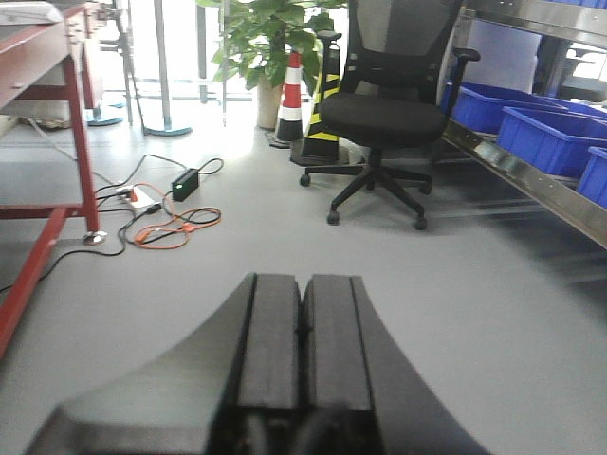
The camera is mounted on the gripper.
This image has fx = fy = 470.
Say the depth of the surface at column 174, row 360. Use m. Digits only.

0.080

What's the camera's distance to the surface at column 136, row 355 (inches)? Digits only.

48.3

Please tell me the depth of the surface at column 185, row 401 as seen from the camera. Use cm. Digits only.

6.8

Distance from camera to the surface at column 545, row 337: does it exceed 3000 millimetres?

nope

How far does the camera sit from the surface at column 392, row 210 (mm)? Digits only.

2164

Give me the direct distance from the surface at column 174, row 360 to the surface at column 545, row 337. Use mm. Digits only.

1650

